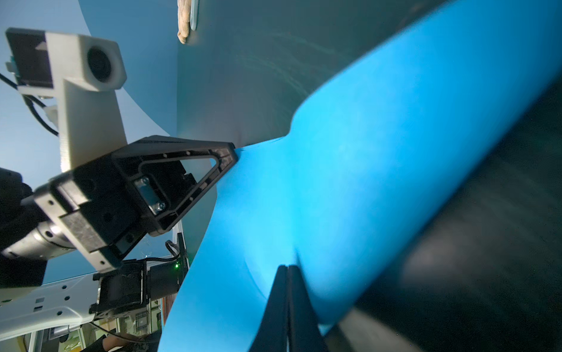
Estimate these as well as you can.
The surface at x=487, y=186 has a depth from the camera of 0.048 m.
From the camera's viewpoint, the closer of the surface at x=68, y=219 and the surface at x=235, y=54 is the surface at x=68, y=219.
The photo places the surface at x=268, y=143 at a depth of 0.122 m.
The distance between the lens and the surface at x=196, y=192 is 0.159 m.
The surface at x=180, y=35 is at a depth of 0.391 m.
